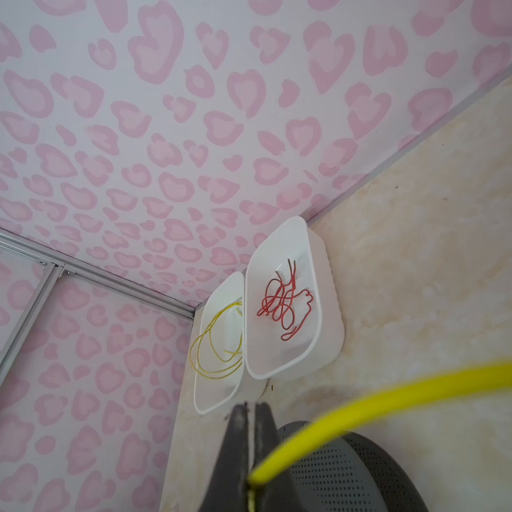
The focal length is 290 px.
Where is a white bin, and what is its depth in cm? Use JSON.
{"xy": [295, 365], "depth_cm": 37.7}
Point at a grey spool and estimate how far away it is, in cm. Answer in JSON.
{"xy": [349, 477], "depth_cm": 25.6}
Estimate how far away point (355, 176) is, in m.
0.522
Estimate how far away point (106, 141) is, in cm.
51.6
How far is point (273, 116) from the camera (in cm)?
45.4
